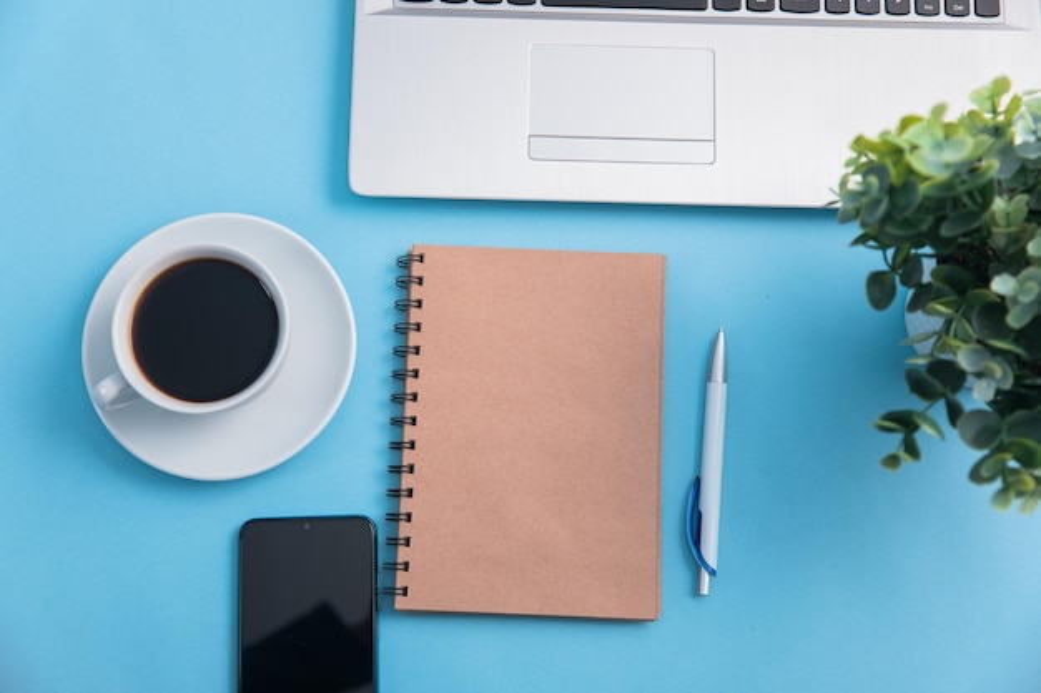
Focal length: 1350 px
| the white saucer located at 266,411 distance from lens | 28.9 inches |
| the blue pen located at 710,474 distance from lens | 29.1 inches |
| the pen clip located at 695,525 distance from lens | 29.1 inches |
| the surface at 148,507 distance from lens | 29.3 inches |
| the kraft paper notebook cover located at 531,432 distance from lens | 29.2 inches |
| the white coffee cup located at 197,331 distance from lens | 28.0 inches |
